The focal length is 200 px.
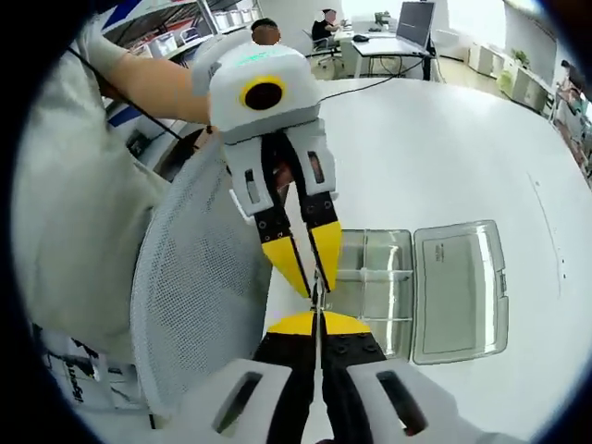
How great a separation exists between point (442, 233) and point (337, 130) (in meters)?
0.326

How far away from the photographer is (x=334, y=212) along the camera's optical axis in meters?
0.135

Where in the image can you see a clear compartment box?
(370, 287)

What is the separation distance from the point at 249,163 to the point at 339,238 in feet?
0.279

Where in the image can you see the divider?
(317, 293)

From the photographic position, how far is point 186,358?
0.171 m

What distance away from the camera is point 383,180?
0.317 meters

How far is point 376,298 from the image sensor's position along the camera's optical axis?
0.774 feet

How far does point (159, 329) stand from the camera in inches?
6.35

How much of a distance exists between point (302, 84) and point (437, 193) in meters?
0.289

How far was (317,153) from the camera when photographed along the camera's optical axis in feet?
0.454

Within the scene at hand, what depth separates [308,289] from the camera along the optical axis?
0.135 meters

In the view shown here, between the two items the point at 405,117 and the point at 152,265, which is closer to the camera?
the point at 152,265

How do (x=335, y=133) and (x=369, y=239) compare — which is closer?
(x=369, y=239)

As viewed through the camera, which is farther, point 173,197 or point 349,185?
point 349,185

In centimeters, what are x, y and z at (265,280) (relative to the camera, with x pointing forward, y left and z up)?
(31.8, 7.8, -9.4)

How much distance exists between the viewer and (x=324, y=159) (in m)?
0.138

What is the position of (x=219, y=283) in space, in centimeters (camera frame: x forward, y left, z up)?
(25.6, 13.5, -8.5)

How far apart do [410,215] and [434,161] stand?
5.66 inches
